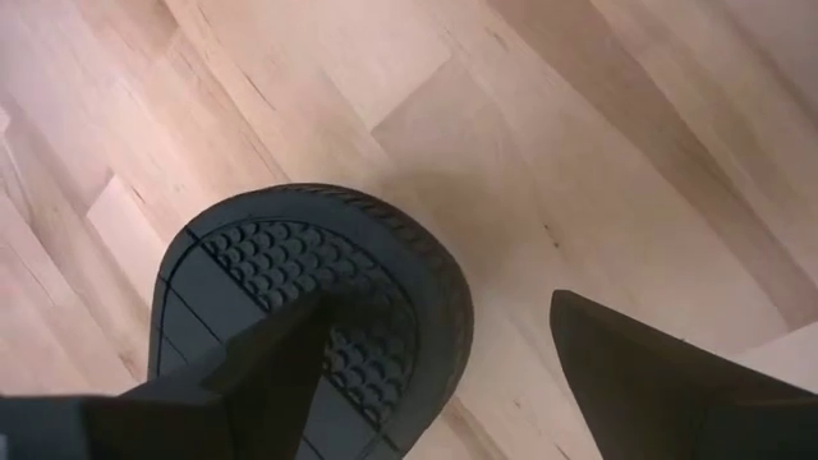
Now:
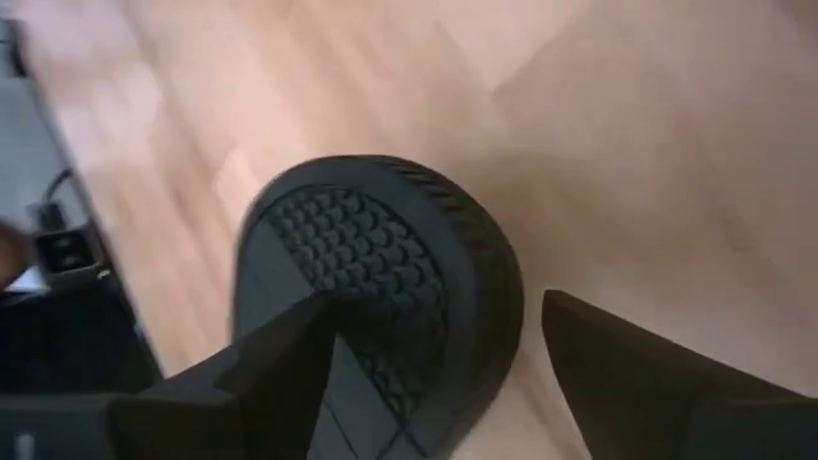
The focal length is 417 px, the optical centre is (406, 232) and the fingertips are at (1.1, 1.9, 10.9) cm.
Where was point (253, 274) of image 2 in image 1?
[184, 302]
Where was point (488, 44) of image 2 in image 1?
[366, 87]
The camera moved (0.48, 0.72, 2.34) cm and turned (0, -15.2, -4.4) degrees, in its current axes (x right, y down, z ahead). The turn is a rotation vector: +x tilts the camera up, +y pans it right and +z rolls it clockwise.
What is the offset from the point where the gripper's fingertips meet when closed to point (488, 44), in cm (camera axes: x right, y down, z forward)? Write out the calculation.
Same point in image 1: (366, 87)
Lens distortion: small
Corrected for the turn = (366, 87) rotated by (0, 15.2, 4.4) degrees = (489, 87)
Shift in y = 87 - 44 = 43 px
Pixels from centre = 87 - 232 = -145 px
Depth = (focal length * move down - pixels from centre * move ahead) / shift = (417 * 0.72 - (-145) * 2.34) / 43 = (300.24 - (-339.3)) / 43 = 639.54 / 43 = 14.9 cm
Right of the camera = (x - centre x) * depth / focal length = (488 - 406) * 14.9 / 417 = 2.9 cm
Down from the camera = (y - centre y) * depth / focal length = (44 - 232) * 14.9 / 417 = -6.7 cm
Offset = (right, down, depth) - fingertips = (2.9, -6.7, 14.9) - (1.1, 1.9, 10.9) = (1.8, -8.6, 4.0) cm
Would the fingertips close on that exact spot? no
